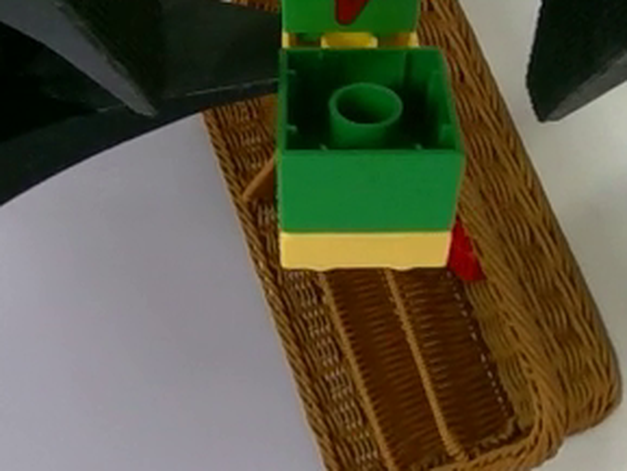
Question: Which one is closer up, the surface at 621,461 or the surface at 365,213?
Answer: the surface at 365,213

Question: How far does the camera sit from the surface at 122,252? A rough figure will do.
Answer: 81 centimetres

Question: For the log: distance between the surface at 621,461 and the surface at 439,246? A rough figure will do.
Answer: 38 centimetres

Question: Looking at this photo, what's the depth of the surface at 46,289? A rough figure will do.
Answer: 77 centimetres

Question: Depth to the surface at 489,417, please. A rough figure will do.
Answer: 53 centimetres

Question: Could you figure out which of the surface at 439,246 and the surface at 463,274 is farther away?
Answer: the surface at 463,274

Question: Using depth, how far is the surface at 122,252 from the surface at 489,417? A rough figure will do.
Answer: 41 centimetres

